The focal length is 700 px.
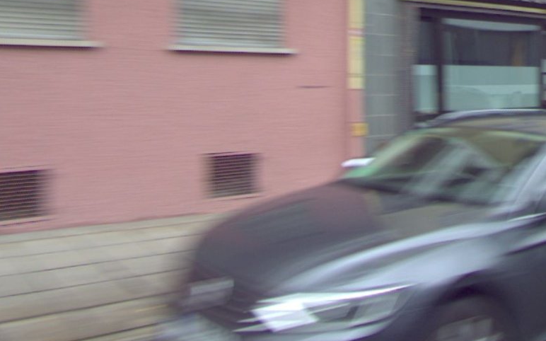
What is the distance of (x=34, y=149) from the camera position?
703 centimetres

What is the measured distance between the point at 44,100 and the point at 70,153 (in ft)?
1.73

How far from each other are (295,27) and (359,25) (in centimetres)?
83

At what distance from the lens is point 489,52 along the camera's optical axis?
668 inches

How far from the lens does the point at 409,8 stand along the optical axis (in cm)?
878

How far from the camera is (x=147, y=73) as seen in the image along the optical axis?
7.48 m

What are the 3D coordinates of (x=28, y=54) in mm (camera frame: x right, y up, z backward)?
(-2166, 1039, -6944)

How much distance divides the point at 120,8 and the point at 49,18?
64cm

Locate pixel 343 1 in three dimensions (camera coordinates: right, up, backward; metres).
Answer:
(0.86, 1.99, -8.51)

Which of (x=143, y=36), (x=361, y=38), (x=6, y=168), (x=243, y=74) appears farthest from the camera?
(x=361, y=38)

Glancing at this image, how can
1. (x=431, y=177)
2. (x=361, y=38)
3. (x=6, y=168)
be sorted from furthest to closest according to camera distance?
(x=361, y=38), (x=6, y=168), (x=431, y=177)

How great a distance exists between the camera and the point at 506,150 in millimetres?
5022

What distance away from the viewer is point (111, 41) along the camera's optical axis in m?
7.27

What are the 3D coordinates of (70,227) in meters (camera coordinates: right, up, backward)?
(-1.83, -0.49, -7.23)

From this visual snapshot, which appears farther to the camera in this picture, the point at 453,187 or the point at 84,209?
the point at 84,209

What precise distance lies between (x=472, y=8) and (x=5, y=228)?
6.12m

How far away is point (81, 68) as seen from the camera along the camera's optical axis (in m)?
7.17

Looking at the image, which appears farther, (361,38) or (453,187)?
(361,38)

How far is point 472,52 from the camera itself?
54.7 feet

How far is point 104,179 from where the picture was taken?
7.38 m

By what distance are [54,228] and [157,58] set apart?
6.01ft

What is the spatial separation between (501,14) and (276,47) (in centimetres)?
369

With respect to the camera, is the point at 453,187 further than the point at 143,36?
No
